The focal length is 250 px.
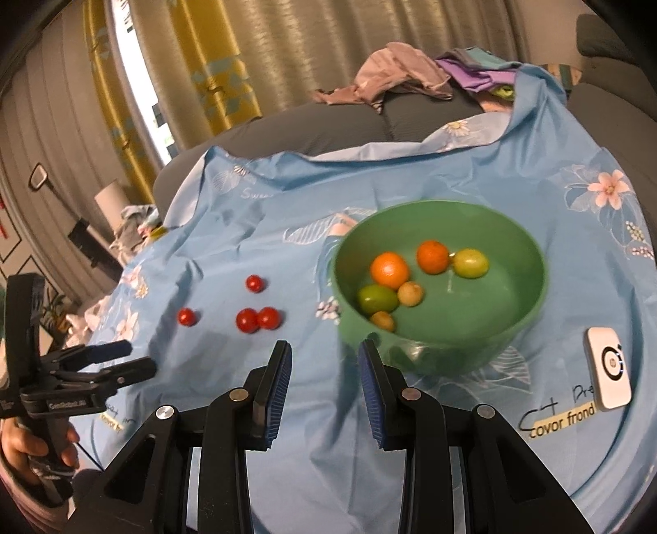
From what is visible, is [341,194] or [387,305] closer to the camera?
[387,305]

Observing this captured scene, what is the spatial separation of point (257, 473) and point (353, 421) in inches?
3.91

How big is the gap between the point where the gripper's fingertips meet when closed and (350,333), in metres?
0.05

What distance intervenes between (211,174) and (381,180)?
457mm

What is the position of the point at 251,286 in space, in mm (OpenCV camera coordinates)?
(-108, 6, 349)

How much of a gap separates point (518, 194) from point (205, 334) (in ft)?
2.02

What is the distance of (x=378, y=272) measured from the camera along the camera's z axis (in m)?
0.28

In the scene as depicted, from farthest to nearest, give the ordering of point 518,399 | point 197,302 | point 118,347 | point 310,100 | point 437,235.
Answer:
point 310,100
point 197,302
point 437,235
point 118,347
point 518,399

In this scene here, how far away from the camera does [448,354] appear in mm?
144

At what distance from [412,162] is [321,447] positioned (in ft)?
1.97

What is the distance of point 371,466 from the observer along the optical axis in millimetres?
158

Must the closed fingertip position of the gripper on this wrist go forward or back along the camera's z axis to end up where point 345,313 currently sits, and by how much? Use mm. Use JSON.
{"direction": "forward", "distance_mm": 59}

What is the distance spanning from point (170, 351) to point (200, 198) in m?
0.51

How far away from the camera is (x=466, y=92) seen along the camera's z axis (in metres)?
0.46

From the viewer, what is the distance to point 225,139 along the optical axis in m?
0.61

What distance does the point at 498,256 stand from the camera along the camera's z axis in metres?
0.25

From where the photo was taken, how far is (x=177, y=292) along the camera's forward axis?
37.4 cm

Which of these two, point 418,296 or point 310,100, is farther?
point 310,100

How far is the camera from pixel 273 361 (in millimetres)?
100

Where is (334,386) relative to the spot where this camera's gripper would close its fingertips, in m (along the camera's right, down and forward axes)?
(0.005, 0.048, 0.063)

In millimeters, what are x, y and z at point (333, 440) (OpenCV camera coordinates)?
(5, 129, 177)

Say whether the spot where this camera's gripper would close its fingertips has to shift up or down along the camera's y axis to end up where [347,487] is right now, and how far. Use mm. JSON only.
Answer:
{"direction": "down", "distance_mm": 119}

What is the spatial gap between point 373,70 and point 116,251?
1.01 metres

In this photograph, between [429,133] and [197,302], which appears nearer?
[197,302]

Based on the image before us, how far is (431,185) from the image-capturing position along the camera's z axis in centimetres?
40.9

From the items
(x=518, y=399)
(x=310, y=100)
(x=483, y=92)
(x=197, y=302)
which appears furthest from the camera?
(x=310, y=100)

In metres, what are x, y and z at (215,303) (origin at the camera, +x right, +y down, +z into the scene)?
(-0.174, 0.034, 0.368)
